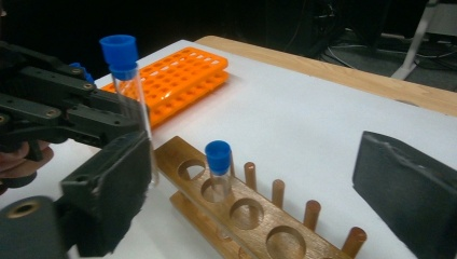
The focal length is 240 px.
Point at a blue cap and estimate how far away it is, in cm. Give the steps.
Pixel: (218, 151)
Edges: (217, 140), (217, 175)
Span in pixels = 175 - 140 = 35 px
Real span: about 2.2 cm
Distance from the camera = focal length * real span / span in pixels = 240 * 2.2 / 35 = 15.1 cm
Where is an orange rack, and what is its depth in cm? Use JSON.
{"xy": [181, 78], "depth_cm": 39.2}
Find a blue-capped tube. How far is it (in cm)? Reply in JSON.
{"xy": [120, 51], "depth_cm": 11.4}
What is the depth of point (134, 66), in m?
0.12
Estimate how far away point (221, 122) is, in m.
0.37
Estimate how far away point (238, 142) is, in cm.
32.8
